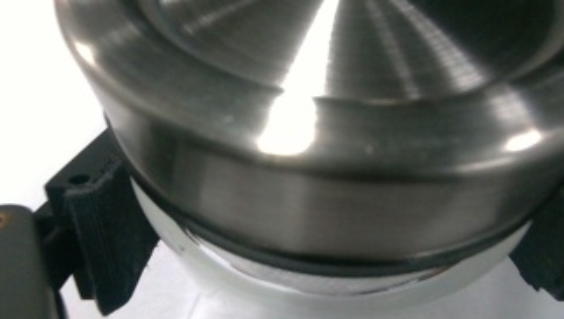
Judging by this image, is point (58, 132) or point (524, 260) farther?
point (58, 132)

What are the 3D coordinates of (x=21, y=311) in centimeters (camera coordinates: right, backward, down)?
(-3.6, -5.3, 2.1)

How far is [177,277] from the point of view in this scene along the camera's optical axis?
0.190 metres

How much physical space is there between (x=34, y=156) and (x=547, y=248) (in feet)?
0.816

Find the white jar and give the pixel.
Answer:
(310, 295)

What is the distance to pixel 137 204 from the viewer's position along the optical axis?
0.086m

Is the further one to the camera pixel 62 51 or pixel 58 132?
pixel 62 51

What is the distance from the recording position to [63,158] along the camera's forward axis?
22.4 centimetres

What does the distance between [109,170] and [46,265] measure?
2.3cm

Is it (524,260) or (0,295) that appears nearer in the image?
(0,295)

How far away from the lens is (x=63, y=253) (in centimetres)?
7.6

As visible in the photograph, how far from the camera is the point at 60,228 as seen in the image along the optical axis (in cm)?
7.6

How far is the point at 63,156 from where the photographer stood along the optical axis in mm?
225

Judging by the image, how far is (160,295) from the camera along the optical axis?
18.6cm

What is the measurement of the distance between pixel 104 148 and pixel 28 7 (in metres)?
0.274

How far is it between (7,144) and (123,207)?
0.643 feet

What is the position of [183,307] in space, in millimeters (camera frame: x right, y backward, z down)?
(-48, -183, 71)

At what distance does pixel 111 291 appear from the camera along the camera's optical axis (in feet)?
0.266
